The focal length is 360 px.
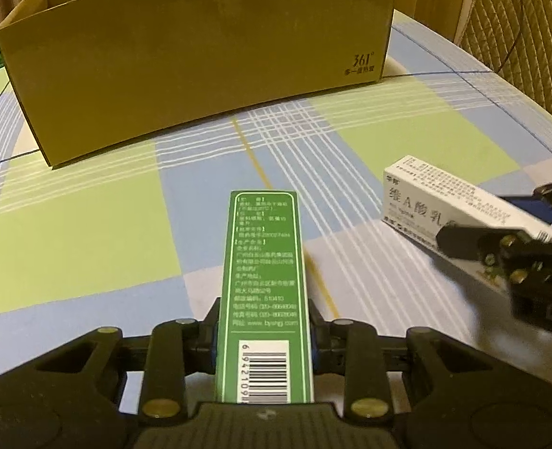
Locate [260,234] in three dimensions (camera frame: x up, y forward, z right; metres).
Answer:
(-0.004, 0.135, -0.006)

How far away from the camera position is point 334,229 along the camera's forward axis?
0.704 feet

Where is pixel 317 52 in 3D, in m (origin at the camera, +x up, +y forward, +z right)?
(0.149, 0.282, 0.036)

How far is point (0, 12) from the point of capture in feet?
2.893

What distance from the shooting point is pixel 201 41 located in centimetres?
23.1

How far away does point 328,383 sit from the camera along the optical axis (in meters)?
0.150

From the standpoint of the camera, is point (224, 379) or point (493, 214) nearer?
point (224, 379)

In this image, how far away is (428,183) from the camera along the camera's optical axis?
17.9 centimetres

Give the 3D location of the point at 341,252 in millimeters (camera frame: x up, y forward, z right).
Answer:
(-16, 203, 38)

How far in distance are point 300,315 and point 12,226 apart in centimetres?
22.4

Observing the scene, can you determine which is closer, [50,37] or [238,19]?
[50,37]

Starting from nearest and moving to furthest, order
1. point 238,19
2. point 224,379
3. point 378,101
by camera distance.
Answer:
point 224,379 → point 238,19 → point 378,101

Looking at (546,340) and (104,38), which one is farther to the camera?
(104,38)

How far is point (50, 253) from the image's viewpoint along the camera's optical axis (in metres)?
0.196

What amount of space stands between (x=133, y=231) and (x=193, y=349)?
131 millimetres

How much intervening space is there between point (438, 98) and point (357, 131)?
0.127m

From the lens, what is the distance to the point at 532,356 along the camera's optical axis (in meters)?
0.157

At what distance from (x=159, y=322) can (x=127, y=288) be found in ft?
0.095

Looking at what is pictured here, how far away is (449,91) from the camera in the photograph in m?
0.343

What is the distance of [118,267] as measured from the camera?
0.191m

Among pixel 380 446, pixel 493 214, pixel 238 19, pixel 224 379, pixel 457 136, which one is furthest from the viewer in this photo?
pixel 457 136

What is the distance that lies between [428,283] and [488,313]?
0.139 feet

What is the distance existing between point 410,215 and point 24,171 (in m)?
0.300
